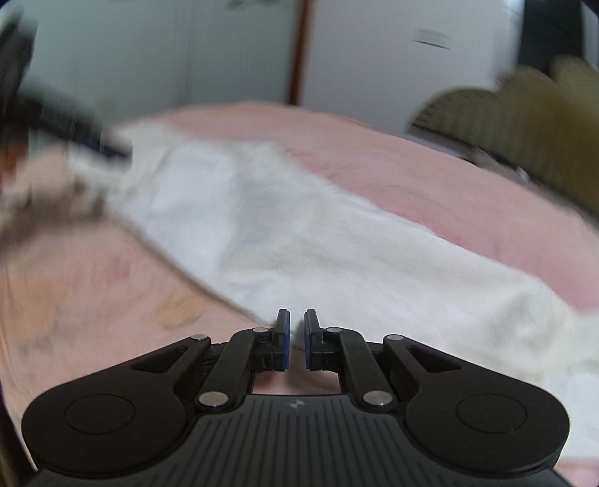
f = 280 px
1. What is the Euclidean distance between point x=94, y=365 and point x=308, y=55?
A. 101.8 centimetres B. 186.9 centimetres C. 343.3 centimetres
B.
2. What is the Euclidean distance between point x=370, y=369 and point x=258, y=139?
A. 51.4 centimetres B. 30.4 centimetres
A.
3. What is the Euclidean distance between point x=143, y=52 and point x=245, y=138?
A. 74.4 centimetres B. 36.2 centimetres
A.
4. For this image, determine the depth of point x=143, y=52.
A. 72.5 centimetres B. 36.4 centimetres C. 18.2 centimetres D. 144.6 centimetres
A.
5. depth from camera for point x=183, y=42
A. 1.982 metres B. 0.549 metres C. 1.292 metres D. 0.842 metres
D.
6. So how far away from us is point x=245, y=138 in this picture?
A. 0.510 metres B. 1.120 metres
A.
